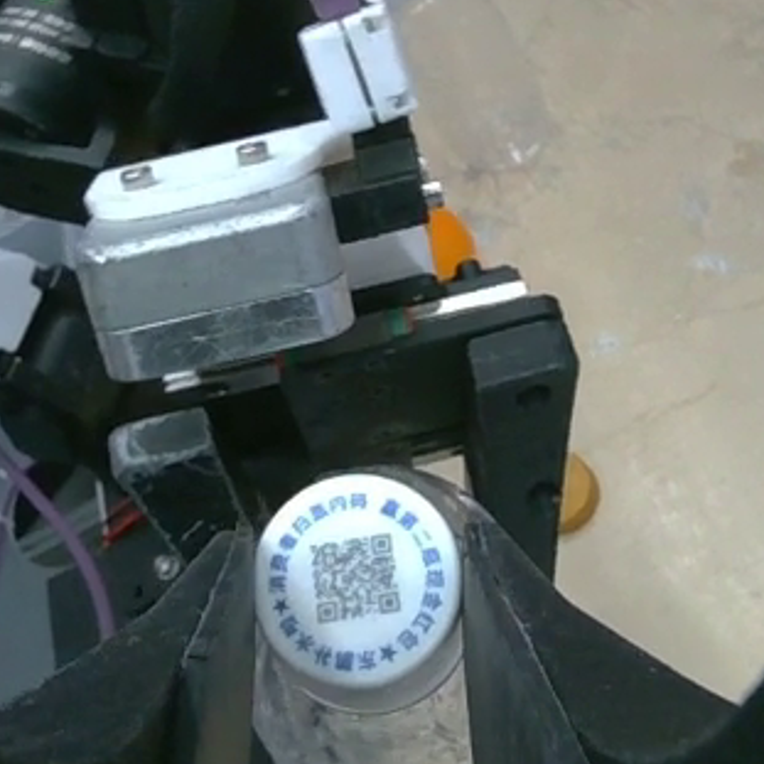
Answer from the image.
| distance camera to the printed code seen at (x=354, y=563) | 5.6 inches |
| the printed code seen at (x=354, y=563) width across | 0.4 inches |
